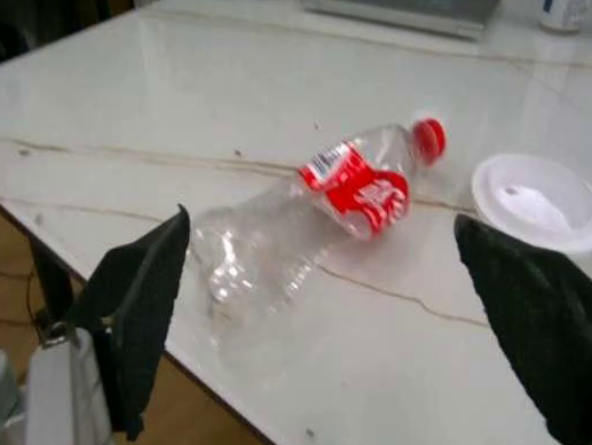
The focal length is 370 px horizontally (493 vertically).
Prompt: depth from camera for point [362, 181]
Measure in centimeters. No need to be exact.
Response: It's about 29 centimeters away.

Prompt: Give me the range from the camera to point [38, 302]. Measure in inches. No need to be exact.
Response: About 50 inches from the camera.

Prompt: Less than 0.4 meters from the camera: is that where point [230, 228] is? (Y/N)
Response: Y

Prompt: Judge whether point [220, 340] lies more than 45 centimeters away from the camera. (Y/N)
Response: N

